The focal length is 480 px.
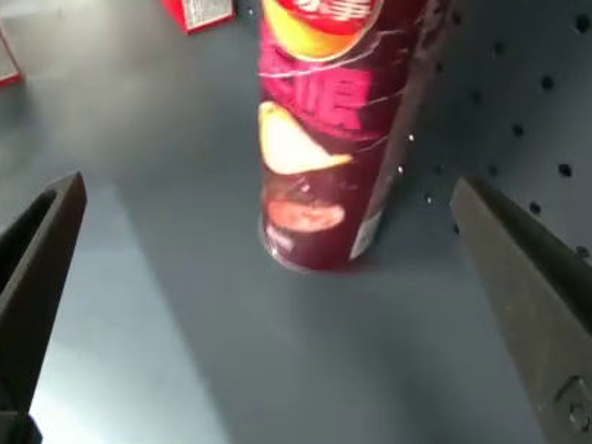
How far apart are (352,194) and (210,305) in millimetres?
105

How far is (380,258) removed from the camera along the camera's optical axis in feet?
0.950

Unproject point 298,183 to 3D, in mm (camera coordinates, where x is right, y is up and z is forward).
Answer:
(1, 17, 219)

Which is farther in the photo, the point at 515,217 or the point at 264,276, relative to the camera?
the point at 264,276

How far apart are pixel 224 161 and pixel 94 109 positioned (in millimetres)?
116

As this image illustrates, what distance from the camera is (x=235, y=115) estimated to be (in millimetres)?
348

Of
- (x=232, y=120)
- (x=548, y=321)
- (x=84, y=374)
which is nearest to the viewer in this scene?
(x=548, y=321)

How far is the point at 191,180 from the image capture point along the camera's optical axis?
0.312 metres

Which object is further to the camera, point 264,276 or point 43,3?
point 43,3

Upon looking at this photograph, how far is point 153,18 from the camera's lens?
41.8 centimetres

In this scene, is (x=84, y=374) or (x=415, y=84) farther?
(x=84, y=374)

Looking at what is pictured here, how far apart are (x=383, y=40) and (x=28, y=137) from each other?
282mm

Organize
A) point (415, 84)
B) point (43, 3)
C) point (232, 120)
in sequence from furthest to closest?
point (43, 3) > point (232, 120) > point (415, 84)

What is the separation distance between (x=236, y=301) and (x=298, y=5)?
0.546 ft

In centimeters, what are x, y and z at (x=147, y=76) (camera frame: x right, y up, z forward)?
(-11.9, 11.6, 37.0)

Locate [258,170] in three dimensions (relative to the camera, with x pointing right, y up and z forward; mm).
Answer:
(-25, 34, 320)

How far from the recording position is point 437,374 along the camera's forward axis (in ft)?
0.834

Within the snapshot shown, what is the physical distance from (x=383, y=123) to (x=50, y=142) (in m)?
0.251

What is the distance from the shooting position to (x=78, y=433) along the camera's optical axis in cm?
22.4

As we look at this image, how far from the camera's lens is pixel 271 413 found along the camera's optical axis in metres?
0.238

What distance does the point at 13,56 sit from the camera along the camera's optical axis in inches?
13.63

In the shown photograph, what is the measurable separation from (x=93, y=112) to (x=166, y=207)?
111mm

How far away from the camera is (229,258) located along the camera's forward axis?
28.3 centimetres
